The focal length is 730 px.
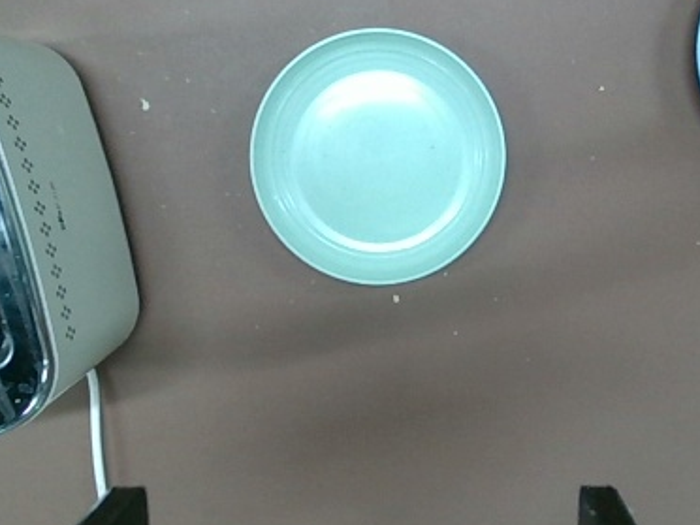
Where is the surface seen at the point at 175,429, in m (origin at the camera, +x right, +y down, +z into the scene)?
(-0.145, 0.140, 0.634)

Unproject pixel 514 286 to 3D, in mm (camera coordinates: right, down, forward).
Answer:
(138, 20, 602)

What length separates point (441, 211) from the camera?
584 mm

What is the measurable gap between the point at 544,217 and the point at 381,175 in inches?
5.49

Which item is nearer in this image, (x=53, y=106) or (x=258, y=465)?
(x=53, y=106)

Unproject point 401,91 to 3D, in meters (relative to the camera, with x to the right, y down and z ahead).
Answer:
(0.041, -0.135, 0.567)

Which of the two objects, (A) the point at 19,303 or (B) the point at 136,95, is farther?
(B) the point at 136,95

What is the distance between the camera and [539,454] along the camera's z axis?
62.8 cm

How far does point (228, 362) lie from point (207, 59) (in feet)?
0.810

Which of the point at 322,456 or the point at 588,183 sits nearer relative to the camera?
the point at 588,183

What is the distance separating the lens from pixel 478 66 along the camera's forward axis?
0.570 metres

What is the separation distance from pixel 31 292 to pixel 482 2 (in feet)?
1.261

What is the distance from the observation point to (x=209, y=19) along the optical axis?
571 millimetres

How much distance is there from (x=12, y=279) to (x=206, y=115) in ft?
0.707

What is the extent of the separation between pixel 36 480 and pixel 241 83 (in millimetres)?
376

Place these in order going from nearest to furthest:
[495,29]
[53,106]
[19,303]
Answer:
[19,303], [53,106], [495,29]

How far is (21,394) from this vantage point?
442mm

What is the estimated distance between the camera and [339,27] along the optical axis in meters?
0.569

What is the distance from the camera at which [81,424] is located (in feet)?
2.082

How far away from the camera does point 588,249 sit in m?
0.594

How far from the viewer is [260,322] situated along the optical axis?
2.017 ft

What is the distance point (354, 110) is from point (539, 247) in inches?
7.42

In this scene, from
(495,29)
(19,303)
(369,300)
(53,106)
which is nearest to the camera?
(19,303)
